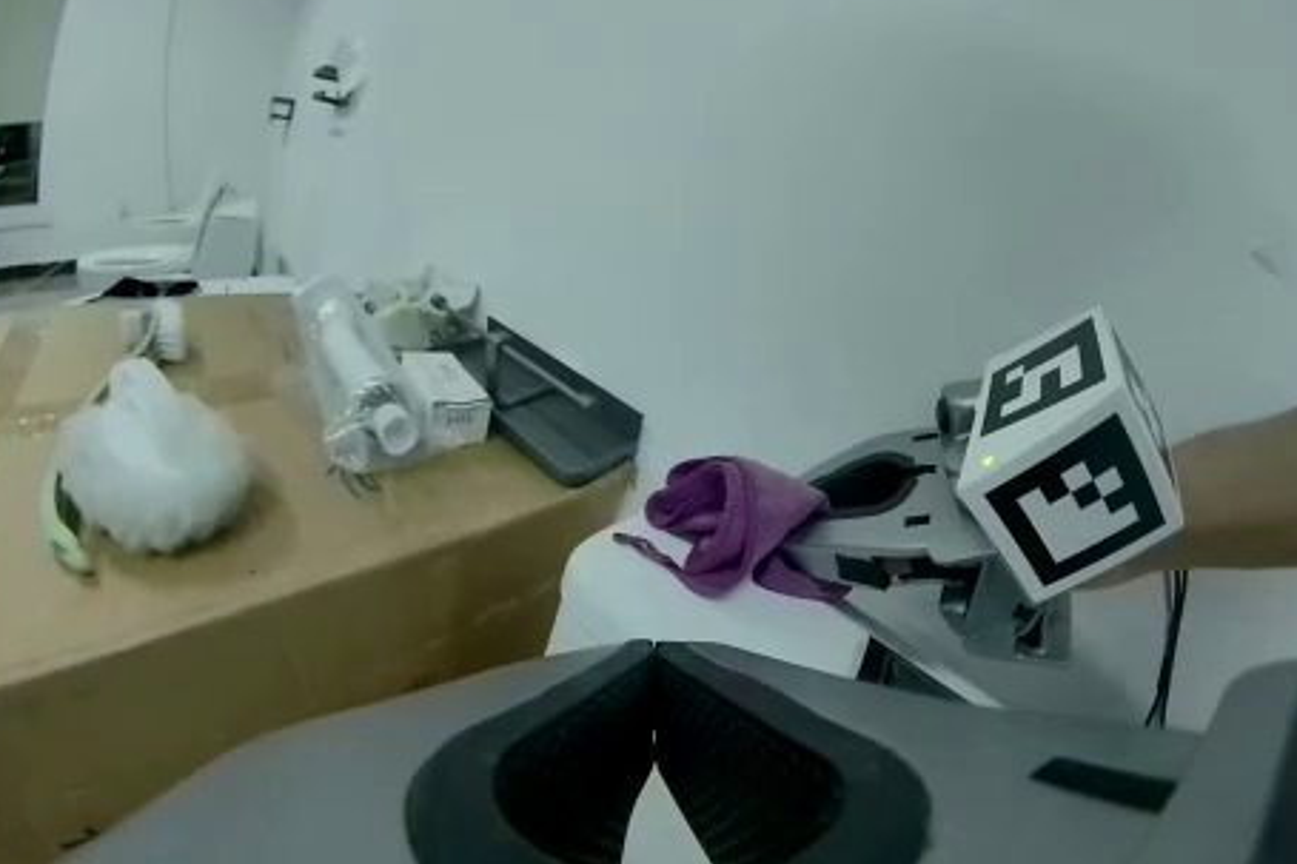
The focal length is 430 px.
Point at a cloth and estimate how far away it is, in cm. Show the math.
Location: (739, 511)
Edges: (729, 592), (732, 458)
Apparent span = √((732 − 729)² + (592 − 458)²) = 134 px
Real span ≈ 6.8 cm
Distance = focal length × real span / apparent span = 430 × 6.8 / 134 = 21.8 cm
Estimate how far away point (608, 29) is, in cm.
38.8
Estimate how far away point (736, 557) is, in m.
0.202
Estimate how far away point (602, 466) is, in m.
0.421
